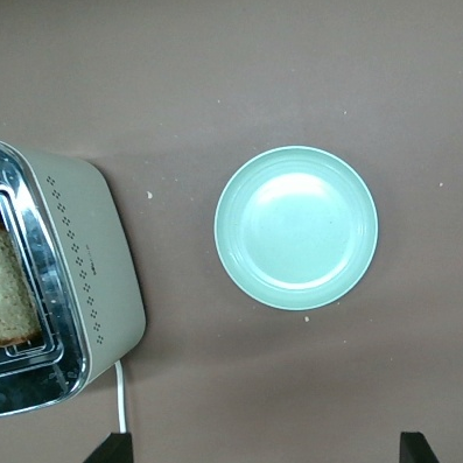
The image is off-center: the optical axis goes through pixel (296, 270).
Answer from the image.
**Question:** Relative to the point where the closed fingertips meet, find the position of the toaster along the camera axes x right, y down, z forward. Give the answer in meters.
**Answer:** (-0.213, -0.126, 0.249)

